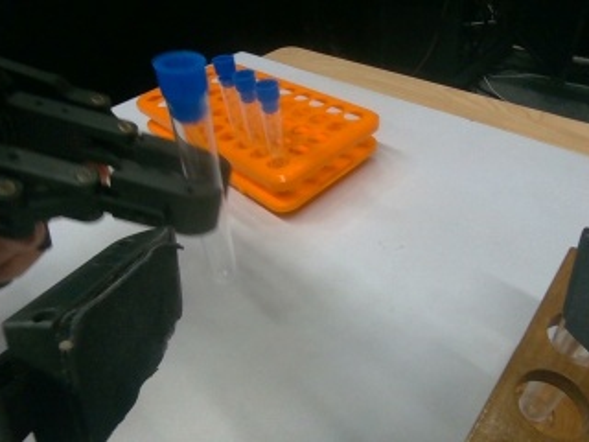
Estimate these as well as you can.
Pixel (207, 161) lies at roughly 15 cm from the camera.
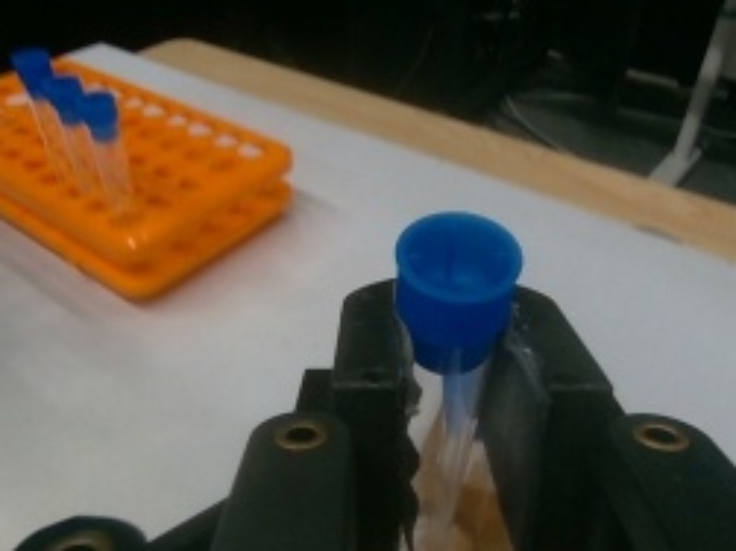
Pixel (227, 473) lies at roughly 26 cm from the camera.
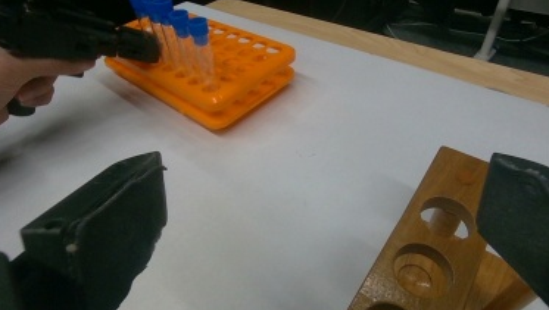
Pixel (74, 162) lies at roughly 32 cm from the camera.
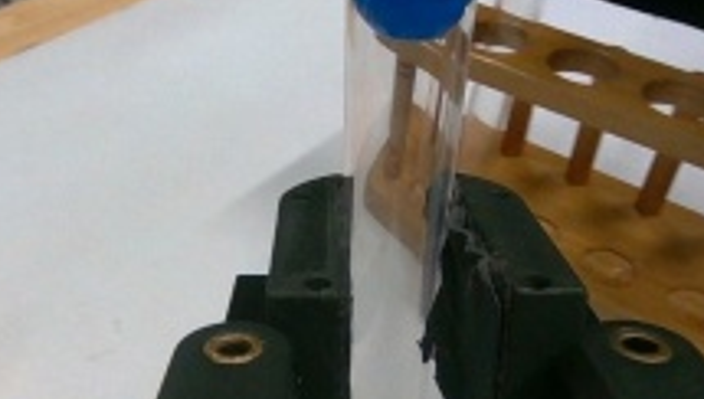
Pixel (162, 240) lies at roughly 28 cm from the camera.
